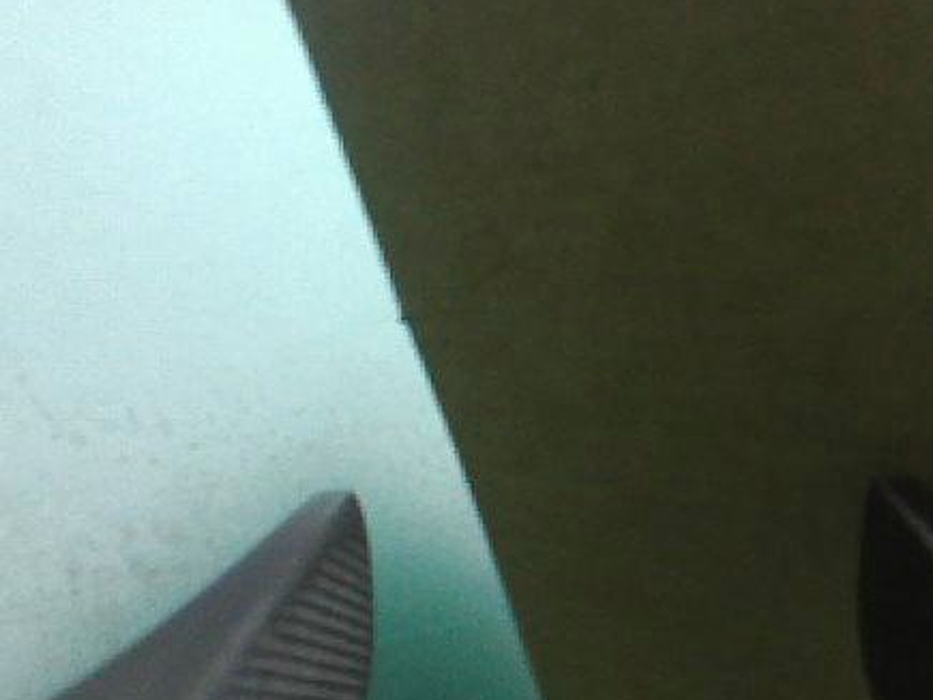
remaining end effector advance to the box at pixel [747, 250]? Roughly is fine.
12 millimeters
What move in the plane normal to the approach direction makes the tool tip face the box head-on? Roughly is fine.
14 millimeters right, 33 millimeters up
